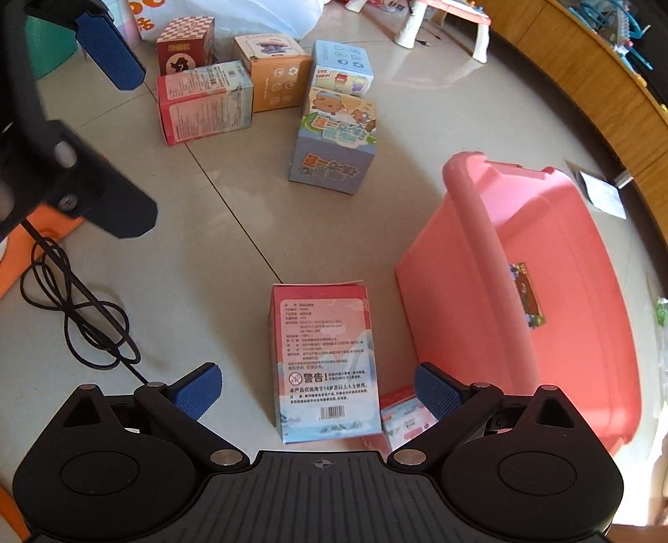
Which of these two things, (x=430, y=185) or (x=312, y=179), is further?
(x=430, y=185)

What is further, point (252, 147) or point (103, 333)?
point (252, 147)

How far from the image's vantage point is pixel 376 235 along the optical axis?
34.0 cm

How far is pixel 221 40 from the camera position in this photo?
1.106ft

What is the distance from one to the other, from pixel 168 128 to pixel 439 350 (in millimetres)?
374

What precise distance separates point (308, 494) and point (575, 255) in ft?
1.102

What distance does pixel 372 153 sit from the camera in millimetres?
286

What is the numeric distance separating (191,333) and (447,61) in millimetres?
814

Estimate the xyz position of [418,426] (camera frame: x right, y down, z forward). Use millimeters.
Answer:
(75, 100, 209)

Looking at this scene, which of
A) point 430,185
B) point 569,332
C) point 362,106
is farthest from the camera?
point 430,185

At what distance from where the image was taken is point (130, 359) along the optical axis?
0.246m

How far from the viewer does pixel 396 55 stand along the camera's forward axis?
51.8 cm

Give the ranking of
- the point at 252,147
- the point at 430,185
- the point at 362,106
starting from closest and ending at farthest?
the point at 362,106 → the point at 252,147 → the point at 430,185

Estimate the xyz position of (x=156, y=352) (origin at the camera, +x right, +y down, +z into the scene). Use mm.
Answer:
(-149, 56, 255)

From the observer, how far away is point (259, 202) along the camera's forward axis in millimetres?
325

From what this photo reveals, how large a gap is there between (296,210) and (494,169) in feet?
0.676

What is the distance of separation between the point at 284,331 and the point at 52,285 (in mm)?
269

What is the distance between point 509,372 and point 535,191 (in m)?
0.194

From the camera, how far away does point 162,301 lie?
0.888ft

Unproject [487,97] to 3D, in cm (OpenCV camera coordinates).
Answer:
(39.6, -45.7, 54.7)

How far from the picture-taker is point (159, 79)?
0.278 m

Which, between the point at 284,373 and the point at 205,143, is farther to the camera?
the point at 205,143

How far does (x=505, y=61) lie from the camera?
0.721 metres
